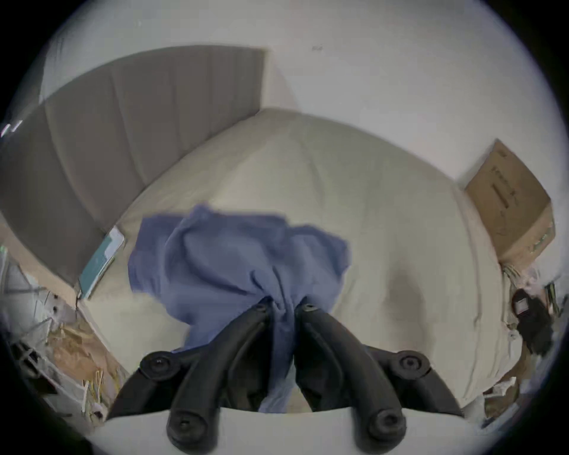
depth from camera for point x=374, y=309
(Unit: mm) 245 mm
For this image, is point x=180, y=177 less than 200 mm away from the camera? no
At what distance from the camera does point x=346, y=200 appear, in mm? 395 mm
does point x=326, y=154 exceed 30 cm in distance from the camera yes
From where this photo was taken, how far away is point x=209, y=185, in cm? 37.8 cm
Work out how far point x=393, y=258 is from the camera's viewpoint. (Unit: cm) 31.0 cm
